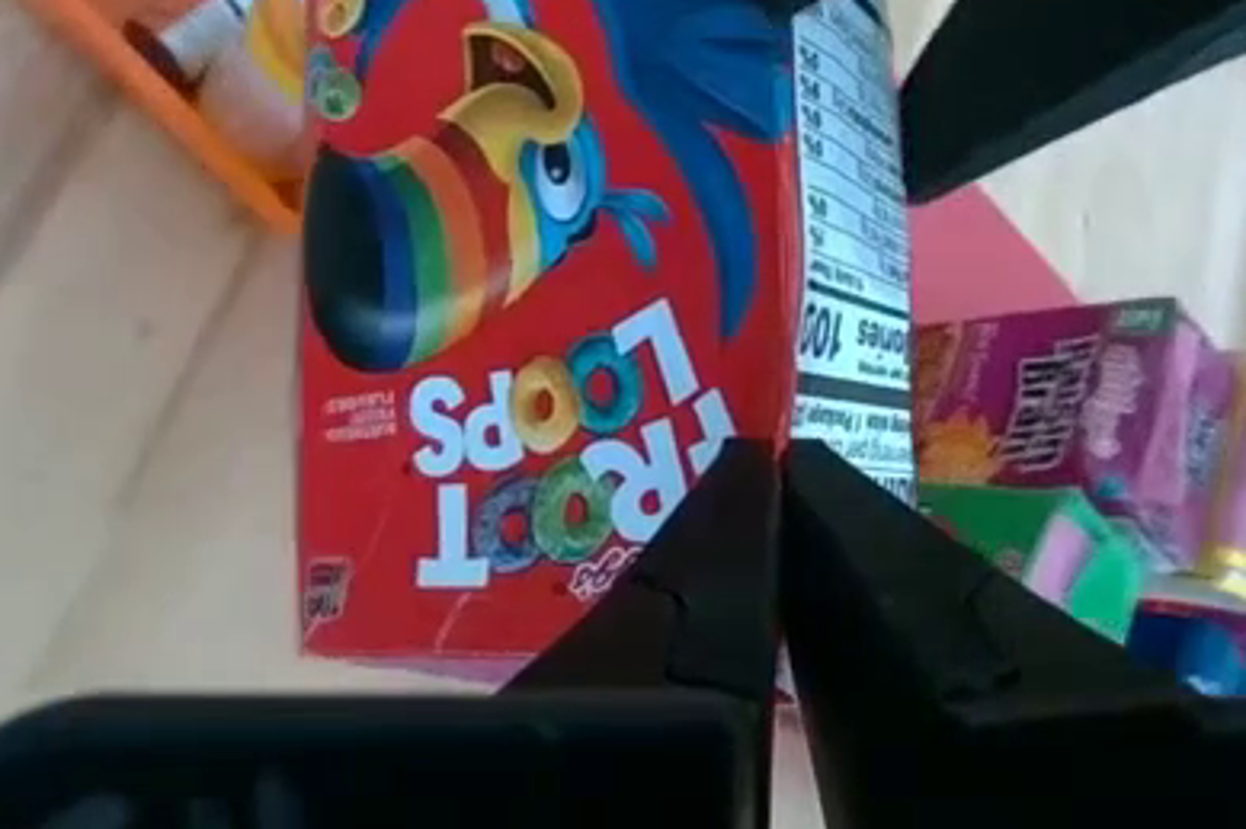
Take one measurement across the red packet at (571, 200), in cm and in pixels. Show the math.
Actual size ~ 7.9 cm
Opposite edges: (309, 200), (901, 200)
Apparent size = 901 - 309 = 592 px
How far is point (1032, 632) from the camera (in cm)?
6.4
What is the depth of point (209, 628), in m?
0.26
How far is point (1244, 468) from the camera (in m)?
0.31
